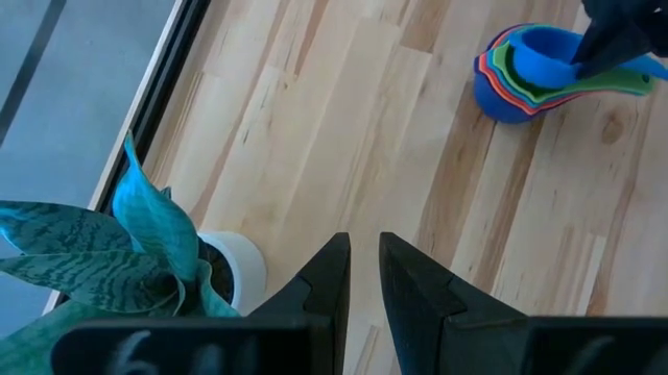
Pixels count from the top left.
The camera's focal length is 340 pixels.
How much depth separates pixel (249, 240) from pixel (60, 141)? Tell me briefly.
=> Depth difference is 108.0 cm.
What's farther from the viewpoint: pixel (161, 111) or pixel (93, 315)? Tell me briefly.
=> Pixel (161, 111) is the more distant one.
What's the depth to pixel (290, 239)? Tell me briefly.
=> About 36.6 cm.
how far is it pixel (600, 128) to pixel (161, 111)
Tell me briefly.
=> They're about 48.7 cm apart.
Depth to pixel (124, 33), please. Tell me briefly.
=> 146.4 cm.
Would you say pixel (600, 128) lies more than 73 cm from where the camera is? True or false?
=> false
